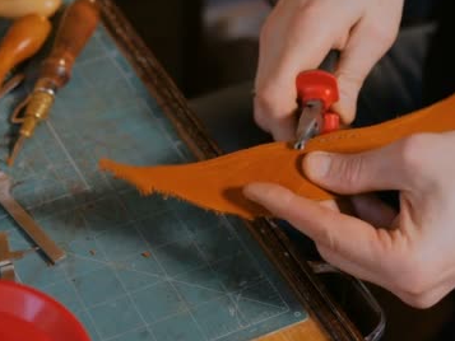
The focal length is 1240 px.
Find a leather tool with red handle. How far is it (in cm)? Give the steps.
Position in the image: (315, 104)
Opposite edges: (302, 149), (320, 70)
Size in pixels = sqrt((320 - 302)**2 + (149 - 70)**2) = 81 px
Actual size ~ 4.7 cm
Distance = focal length * actual size / size in pixels = 1240 * 4.7 / 81 = 72.0 cm
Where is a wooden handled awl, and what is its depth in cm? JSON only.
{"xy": [56, 66], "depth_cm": 79.8}
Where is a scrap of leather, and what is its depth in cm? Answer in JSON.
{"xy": [283, 160], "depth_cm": 69.8}
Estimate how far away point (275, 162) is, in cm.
69.8
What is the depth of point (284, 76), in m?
0.737
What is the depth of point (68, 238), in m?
0.724
